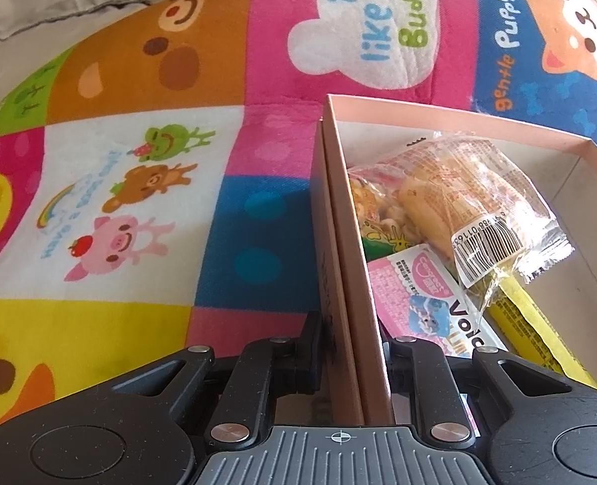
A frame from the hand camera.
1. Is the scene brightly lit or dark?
Brightly lit
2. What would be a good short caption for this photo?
Gripper at a pink box of snacks
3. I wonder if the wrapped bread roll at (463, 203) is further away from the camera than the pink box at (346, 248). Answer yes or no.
Yes.
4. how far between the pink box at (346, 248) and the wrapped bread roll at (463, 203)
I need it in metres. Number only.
0.065
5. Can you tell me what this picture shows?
A black gripper is at the side of an open pink box holding packaged snacks and other small items, on a colorful surface printed with cartoon animals.
